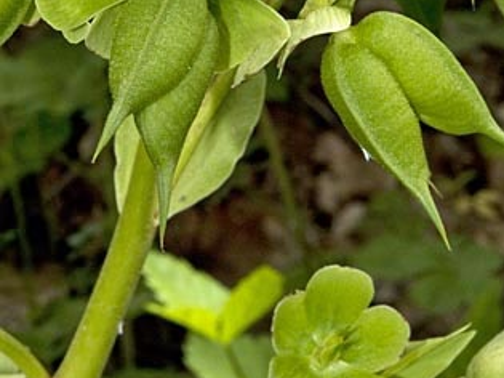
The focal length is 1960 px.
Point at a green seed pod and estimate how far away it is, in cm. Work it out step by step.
Position in the image: (176, 117)
Edges: (162, 241), (212, 18)
Span in the image = √((212 − 162)² + (241 − 18)²) = 229 px
Real span ≈ 2.6 cm
Depth = focal length × real span ÷ span in the image = 1960 × 2.6 ÷ 229 = 22.3 cm
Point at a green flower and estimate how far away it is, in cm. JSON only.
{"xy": [336, 343], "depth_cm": 27.0}
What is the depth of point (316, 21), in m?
0.23
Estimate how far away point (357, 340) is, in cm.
27.1
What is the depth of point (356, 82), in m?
0.23
